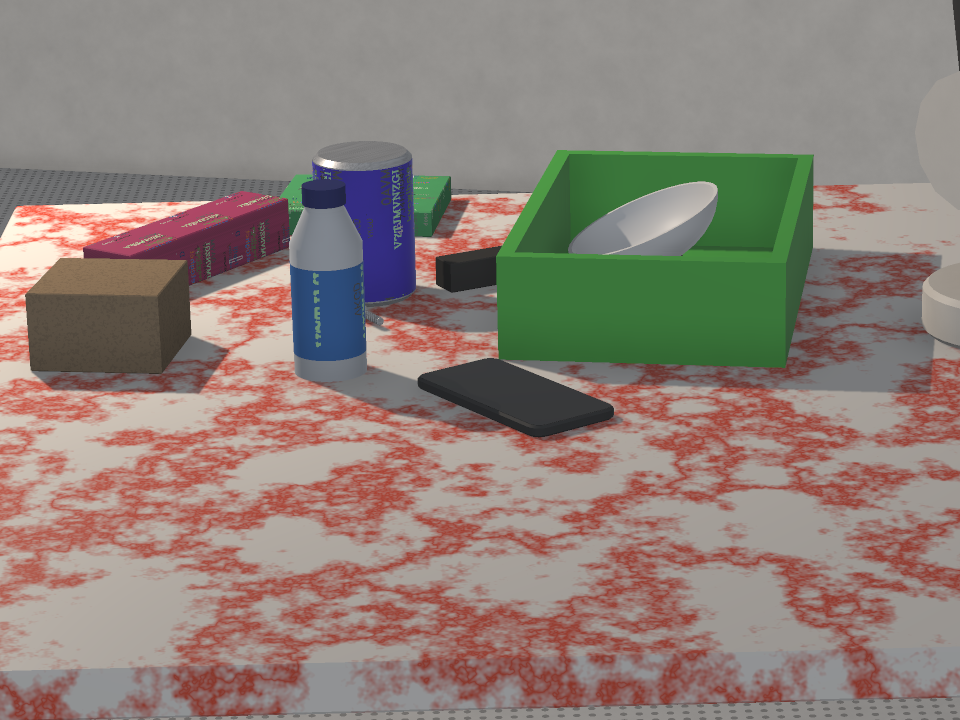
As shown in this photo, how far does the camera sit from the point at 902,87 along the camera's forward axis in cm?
538.4

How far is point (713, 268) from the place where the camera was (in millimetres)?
2116

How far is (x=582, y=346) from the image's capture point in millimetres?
2149

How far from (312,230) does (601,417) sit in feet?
0.791

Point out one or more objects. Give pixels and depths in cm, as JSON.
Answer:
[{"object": "box", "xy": [467, 269], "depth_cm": 231.9}]

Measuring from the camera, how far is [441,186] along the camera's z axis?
253.5 centimetres

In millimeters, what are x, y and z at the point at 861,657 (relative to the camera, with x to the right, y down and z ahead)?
(206, 160, 1667)

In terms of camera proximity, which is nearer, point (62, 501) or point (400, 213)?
point (62, 501)

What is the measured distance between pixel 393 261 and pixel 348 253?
7.12 inches

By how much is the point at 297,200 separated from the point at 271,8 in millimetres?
3190

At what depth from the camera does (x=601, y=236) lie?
2.356 m

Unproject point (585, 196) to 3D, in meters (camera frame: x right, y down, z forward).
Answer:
(0.082, -0.128, 2.417)

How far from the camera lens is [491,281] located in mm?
2332

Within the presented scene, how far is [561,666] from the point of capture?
5.469ft

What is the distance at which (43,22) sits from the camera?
577.0cm

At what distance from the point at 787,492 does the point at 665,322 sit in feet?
0.873

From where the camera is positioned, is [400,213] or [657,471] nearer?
[657,471]

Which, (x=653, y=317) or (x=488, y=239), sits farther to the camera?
(x=488, y=239)
